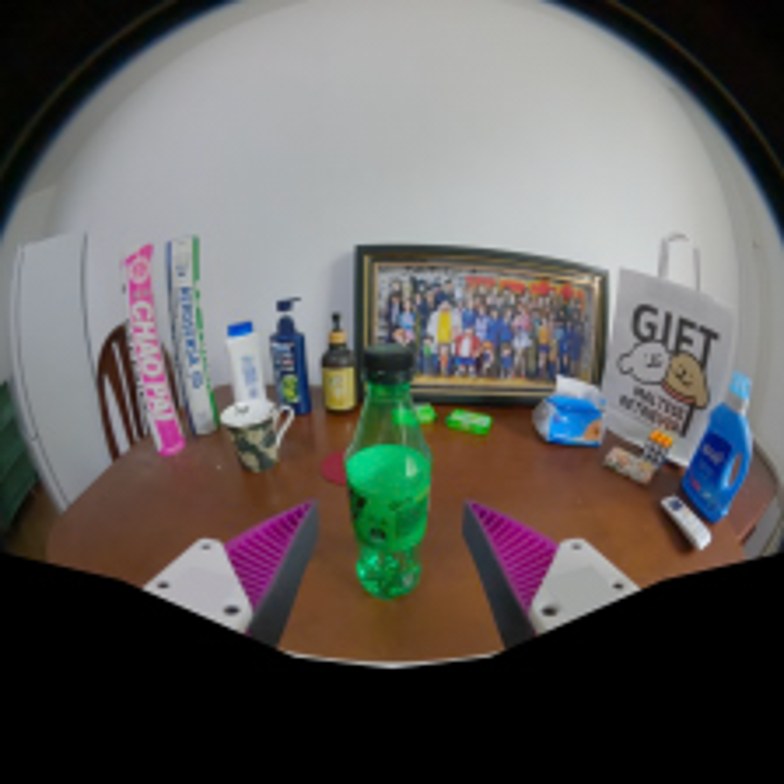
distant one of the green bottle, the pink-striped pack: The pink-striped pack.
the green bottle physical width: 0.055 m.
